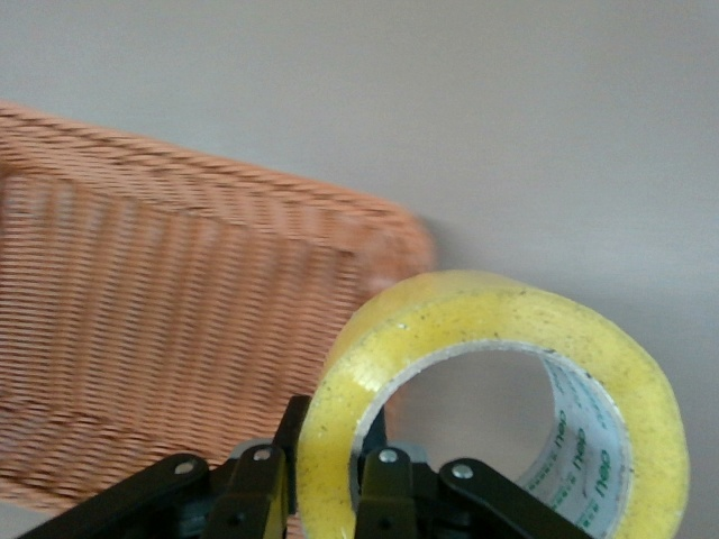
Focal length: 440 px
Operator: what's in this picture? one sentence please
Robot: a black gripper is holding a roll of yellowish tape by its rim, next to a brown woven wicker basket on a plain grey surface.
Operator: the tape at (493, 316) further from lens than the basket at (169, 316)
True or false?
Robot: false
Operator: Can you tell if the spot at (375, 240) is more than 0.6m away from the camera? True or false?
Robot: false
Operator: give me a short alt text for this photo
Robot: gripper holding tape roll beside wicker basket
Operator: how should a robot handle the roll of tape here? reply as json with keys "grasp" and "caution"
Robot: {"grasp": "pinch the ring wall with one finger inside the hole and one outside", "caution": "keep a steady grip so the roll doesn't slip or roll away"}
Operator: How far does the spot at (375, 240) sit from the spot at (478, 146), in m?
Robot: 0.105
